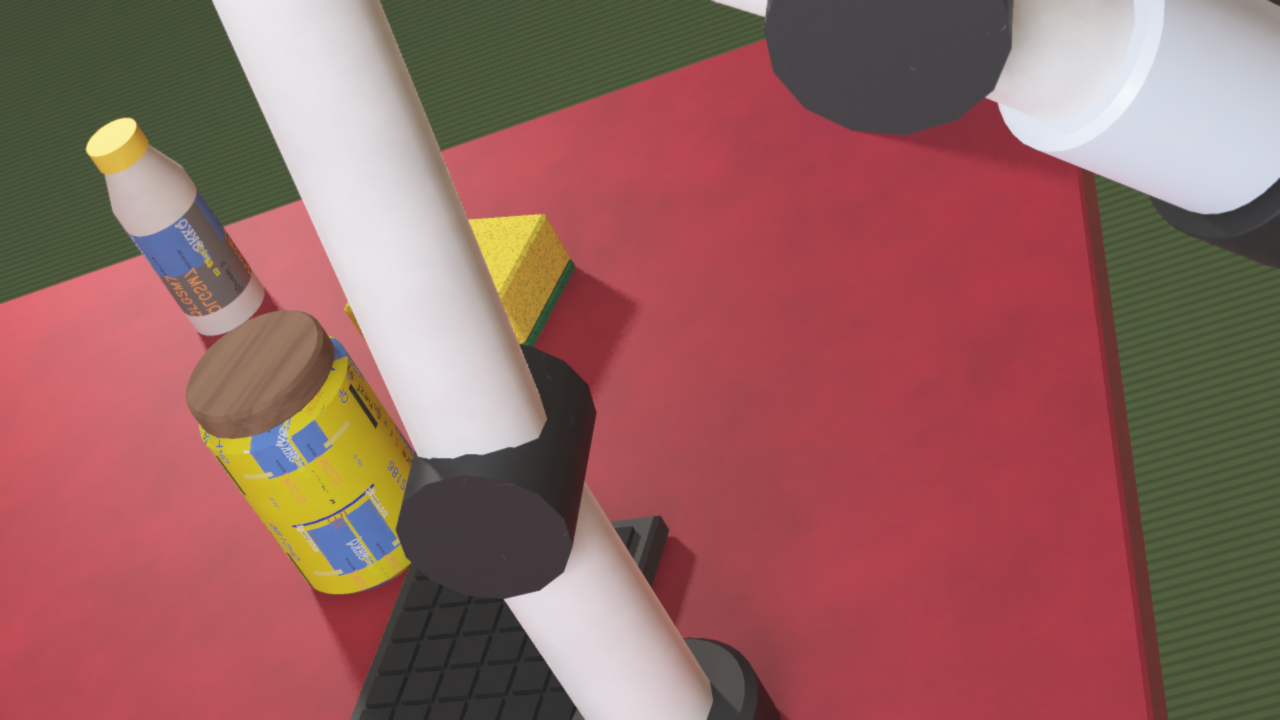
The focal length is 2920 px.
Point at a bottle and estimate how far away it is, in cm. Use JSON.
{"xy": [176, 230], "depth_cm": 156.6}
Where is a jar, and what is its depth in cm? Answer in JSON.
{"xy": [306, 447], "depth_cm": 133.0}
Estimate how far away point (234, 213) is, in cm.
333.1
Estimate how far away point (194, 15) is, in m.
3.728
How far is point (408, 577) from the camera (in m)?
1.363
